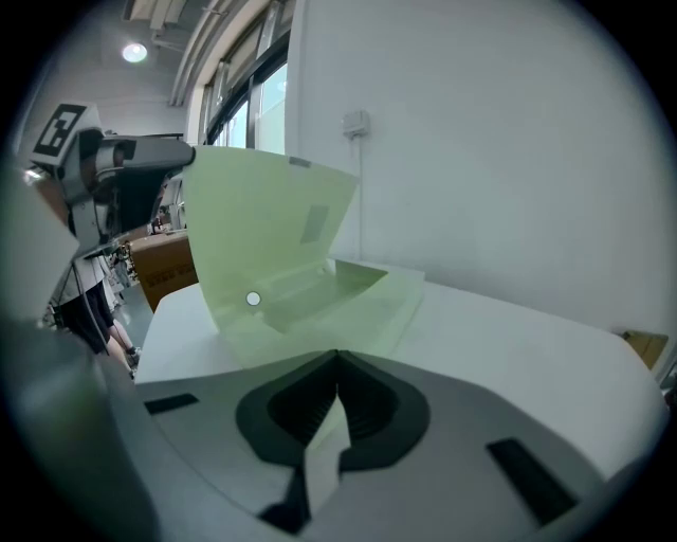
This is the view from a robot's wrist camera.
Pixel 457,248 lies at roughly thirty-nine centimetres from the camera.
Comparing pixel 401,260 and pixel 425,308, the smaller distance from the camera belongs to pixel 425,308.
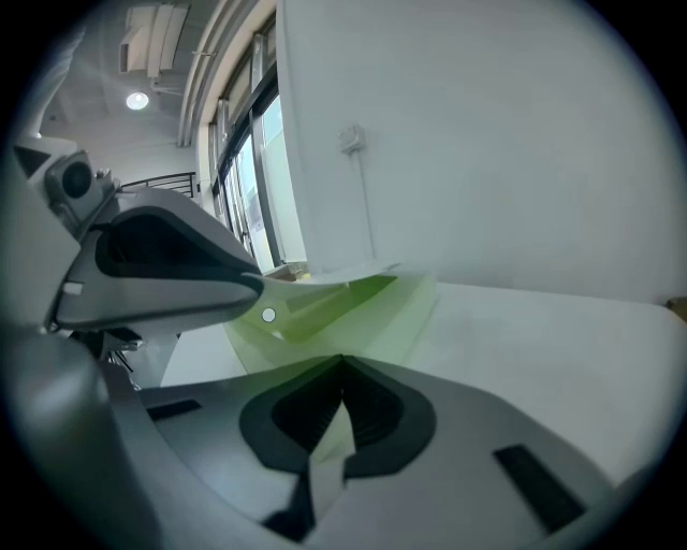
Pixel 294,222 lies at roughly one hundred forty centimetres from the camera.
Comparing pixel 344,159 and pixel 398,182, the smaller distance from the camera belongs to pixel 398,182.
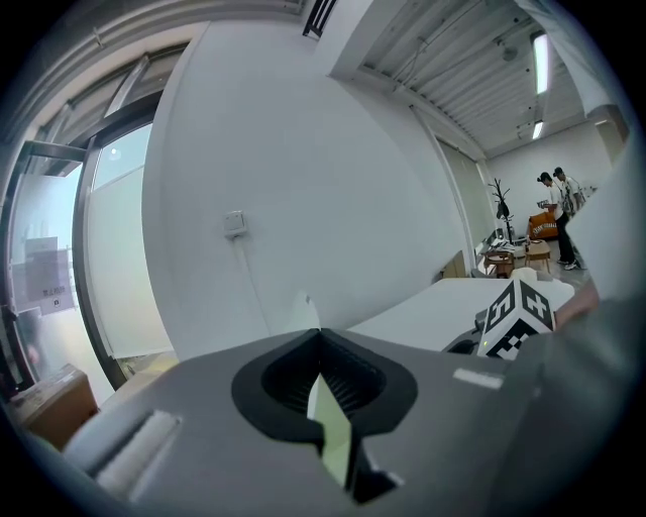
Pixel 330,294 lies at roughly sixty-three centimetres from the camera.
Comparing pixel 206,326 and pixel 336,202, the smaller distance from the camera belongs to pixel 206,326.
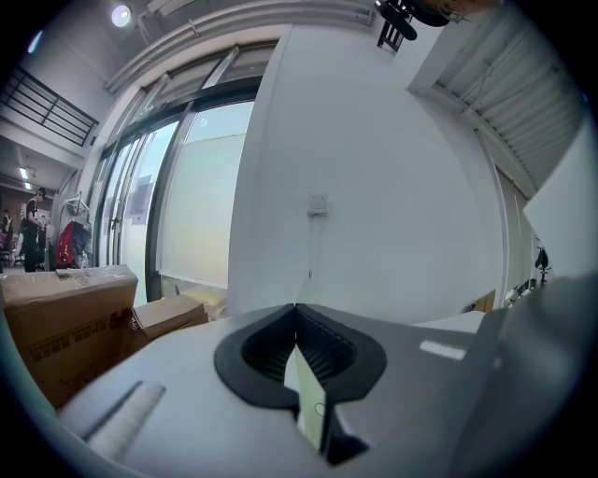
Pixel 369,151 lies at roughly sixty-two centimetres from the camera.
Comparing pixel 320,113 and pixel 217,233, the smaller distance from the camera belongs to pixel 320,113.
